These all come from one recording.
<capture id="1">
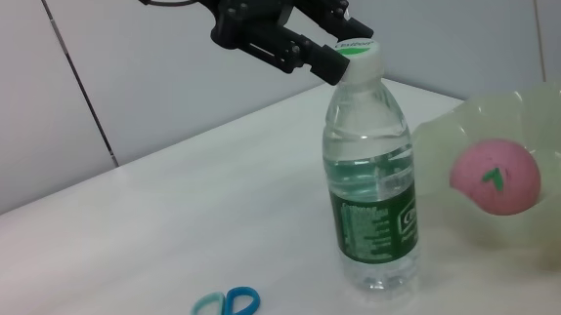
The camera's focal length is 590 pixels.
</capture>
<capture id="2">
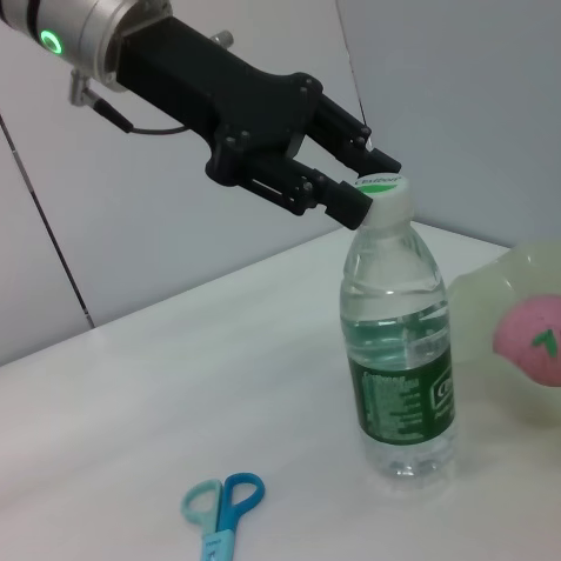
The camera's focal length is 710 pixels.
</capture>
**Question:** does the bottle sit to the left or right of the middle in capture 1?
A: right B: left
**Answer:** A

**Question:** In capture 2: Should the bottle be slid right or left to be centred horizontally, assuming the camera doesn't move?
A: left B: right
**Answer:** A

